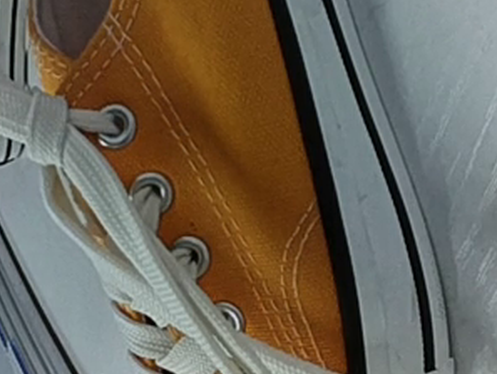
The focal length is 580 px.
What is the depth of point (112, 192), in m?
0.109
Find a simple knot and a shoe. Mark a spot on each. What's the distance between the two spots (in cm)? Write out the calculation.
Simple knot: pixel (49, 111), depth ~ 11.6 cm
Shoe: pixel (204, 128), depth ~ 12.2 cm
Offset in the image plane ~ 3.3 cm
Depth offset = 12.2 - 11.6 = 0.6 cm
Total distance = sqrt(offset in the image plane**2 + depth offset**2) = sqrt(3.3**2 + 0.6**2) = 3.4 cm
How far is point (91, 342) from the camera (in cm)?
30.5
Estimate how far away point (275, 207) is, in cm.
12.0
